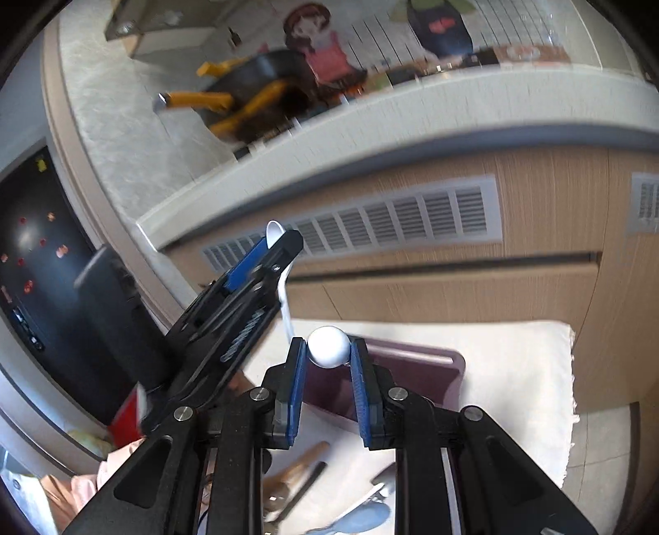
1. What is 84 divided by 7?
84 divided by 7 is 12.
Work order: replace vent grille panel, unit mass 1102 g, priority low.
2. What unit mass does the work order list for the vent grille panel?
The listed unit mass is 1102 g.
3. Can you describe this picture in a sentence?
A black gripper with blue-lined fingers holds a small white ball above a cloth-covered surface with utensils and a bin, beside kitchen cabinets and a counter with pans on it.
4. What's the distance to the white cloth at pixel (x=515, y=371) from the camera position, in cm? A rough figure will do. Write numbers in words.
twenty-four centimetres
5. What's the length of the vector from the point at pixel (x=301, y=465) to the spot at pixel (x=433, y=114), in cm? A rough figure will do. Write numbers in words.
forty-two centimetres
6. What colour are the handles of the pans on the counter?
The pan handles are yellow-orange.
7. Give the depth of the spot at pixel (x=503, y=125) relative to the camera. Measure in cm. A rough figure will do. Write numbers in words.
fifteen centimetres
